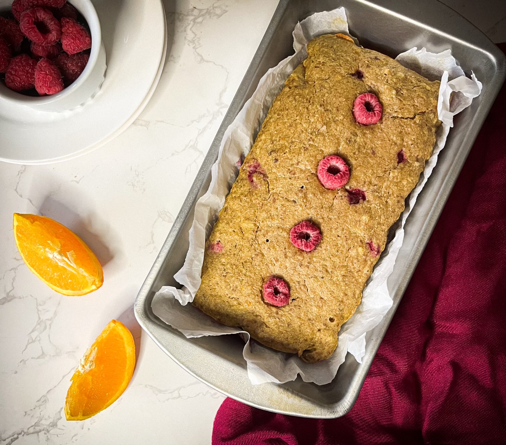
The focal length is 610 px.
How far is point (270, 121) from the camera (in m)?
0.37
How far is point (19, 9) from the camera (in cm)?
34.8
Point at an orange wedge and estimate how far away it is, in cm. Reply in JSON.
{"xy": [101, 372], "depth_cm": 40.4}
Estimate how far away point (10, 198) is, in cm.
42.2
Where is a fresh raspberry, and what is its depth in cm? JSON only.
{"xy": [40, 26], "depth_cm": 34.9}
